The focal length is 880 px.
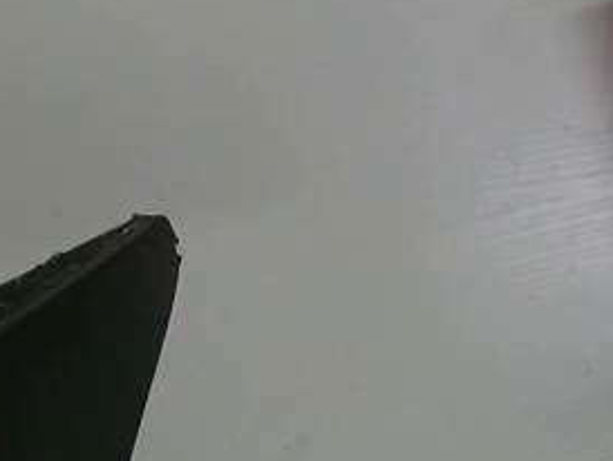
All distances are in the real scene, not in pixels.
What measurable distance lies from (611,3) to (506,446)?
0.243m

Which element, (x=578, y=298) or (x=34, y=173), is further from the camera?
(x=34, y=173)

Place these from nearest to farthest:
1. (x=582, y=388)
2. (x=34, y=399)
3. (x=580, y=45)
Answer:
1. (x=34, y=399)
2. (x=582, y=388)
3. (x=580, y=45)

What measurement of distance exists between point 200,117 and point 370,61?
9.4 centimetres

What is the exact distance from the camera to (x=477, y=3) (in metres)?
0.467

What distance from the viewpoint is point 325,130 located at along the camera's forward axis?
0.462 meters

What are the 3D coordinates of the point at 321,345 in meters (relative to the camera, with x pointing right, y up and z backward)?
(0.008, -0.056, -0.442)

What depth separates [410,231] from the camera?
44.7 centimetres

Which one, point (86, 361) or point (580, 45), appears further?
point (580, 45)

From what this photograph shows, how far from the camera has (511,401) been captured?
16.79 inches

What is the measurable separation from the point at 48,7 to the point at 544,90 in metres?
0.273

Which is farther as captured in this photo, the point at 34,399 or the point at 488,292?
the point at 488,292

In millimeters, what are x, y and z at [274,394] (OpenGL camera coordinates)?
(-14, -78, -440)

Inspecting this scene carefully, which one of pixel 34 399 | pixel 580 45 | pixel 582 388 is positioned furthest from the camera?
pixel 580 45

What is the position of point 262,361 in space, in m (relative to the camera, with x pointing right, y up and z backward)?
(-0.020, -0.063, -0.443)

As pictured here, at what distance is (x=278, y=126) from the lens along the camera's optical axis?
46.5 centimetres

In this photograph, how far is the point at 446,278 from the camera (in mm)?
441

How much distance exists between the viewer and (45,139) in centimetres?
47.7

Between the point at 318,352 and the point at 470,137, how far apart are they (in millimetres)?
134

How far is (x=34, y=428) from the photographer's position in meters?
0.110

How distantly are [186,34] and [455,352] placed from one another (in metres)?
0.220

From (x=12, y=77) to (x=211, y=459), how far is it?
0.737 ft

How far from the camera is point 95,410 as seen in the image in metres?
0.126
